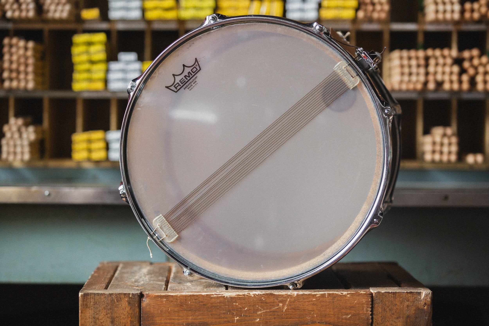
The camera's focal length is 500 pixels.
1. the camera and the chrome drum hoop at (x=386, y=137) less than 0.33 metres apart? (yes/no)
no
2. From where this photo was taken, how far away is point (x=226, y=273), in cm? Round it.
69 centimetres
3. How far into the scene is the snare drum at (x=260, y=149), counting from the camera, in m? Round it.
0.68 metres
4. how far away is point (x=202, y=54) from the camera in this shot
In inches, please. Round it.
27 inches
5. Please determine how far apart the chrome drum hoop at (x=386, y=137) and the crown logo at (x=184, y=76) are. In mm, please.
277 millimetres
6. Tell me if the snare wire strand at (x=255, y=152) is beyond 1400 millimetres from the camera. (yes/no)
no
